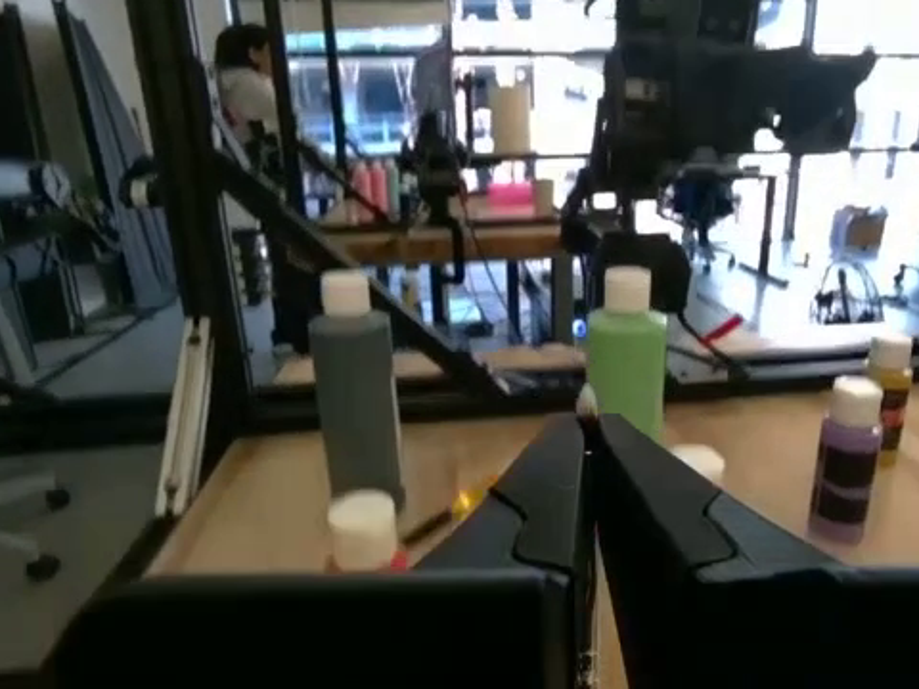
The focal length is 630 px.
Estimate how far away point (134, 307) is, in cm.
356.4
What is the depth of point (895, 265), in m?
3.782
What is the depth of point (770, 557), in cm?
6.0
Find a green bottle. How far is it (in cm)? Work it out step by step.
Location: (627, 328)
Opposite edges: (588, 353), (665, 353)
Size in pixels = 665 − 588 = 77 px
Actual size ≈ 4.5 cm
Distance = focal length × actual size / size in pixels = 630 × 4.5 / 77 = 36.8 cm
